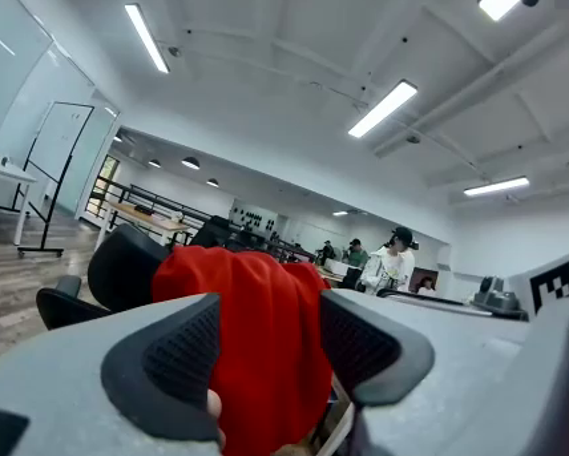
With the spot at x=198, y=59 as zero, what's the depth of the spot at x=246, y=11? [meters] -1.07 m.
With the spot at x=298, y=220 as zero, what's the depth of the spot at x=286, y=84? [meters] -2.76 m.
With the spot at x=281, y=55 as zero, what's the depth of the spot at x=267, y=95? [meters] 1.11 m.
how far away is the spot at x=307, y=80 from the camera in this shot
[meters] 2.06 m.
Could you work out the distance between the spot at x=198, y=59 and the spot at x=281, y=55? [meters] 1.75 m.
